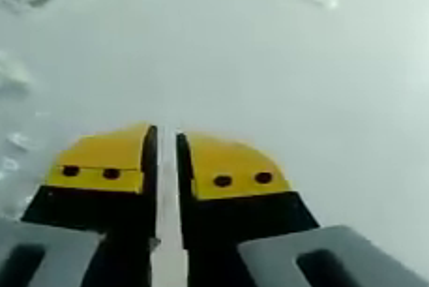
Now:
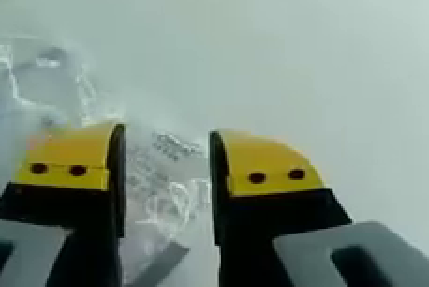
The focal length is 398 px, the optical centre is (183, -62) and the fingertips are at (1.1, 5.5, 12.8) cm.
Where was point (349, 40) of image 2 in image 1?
[284, 78]
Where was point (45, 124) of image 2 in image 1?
[10, 152]
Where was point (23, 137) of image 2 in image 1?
out of view
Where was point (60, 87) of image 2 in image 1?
[21, 120]
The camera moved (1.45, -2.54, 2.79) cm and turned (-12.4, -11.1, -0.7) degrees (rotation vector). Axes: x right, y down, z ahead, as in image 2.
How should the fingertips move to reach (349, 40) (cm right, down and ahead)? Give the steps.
Match in image 1: (284, 78)
Lens distortion: large, but it mostly cancels out here
Corrected for the turn = (284, 78) rotated by (12.4, 11.1, 0.7) degrees = (362, -6)
Shift in y = -6 - 40 = -46 px
Pixels from centre = -6 - (-62) = 56 px
Depth = (focal length * move down - pixels from centre * move ahead) / shift = (398 * (-2.54) - 56 * 2.79) / (-46) = (-1010.92 - 156.24) / (-46) = -1167.16 / (-46) = 25.4 cm
Right of the camera ~ 11.5 cm
Down from the camera ~ 7.1 cm
From the fingertips = (right, down, depth) - fingertips = (11.5, 7.1, 25.4) - (1.1, 5.5, 12.8) = (10.4, 1.6, 12.6) cm
Is that point where the fingertips would close? no
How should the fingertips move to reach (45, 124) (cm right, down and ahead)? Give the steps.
Match in image 1: (10, 152)
Lens distortion: too large to triangulate
Estimated depth ~ 16.9 cm
Right of the camera ~ -6.7 cm
Down from the camera ~ 9.0 cm
From the fingertips = (right, down, depth) - fingertips = (-6.7, 9.0, 16.9) - (1.1, 5.5, 12.8) = (-7.8, 3.5, 4.1) cm
Is that point where the fingertips would close? no
